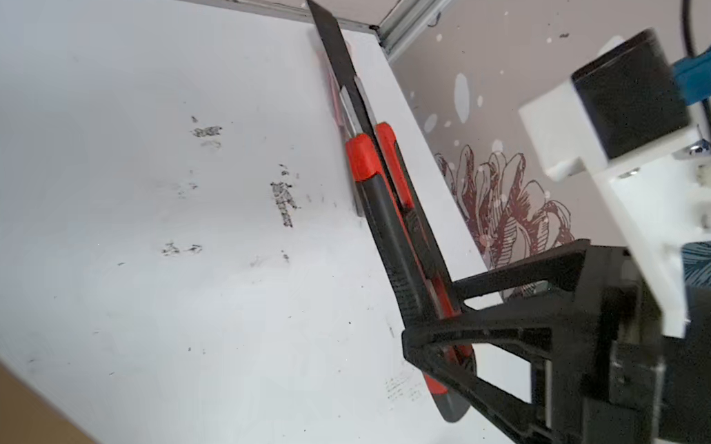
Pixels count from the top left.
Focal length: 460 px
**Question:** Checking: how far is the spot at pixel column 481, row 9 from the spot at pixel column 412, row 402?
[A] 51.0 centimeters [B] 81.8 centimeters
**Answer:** A

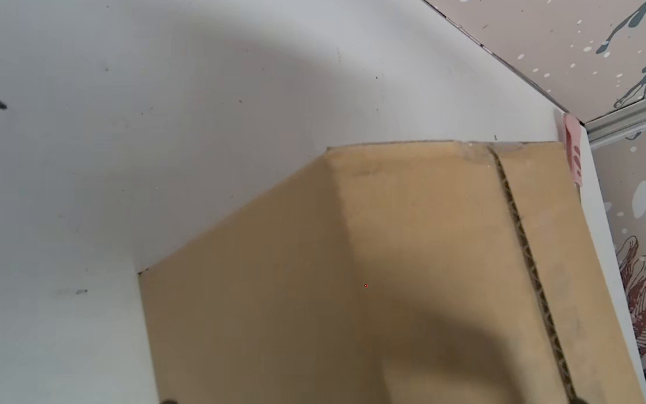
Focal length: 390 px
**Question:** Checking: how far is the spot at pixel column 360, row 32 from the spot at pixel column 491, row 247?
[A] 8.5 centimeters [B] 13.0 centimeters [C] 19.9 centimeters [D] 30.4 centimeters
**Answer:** D

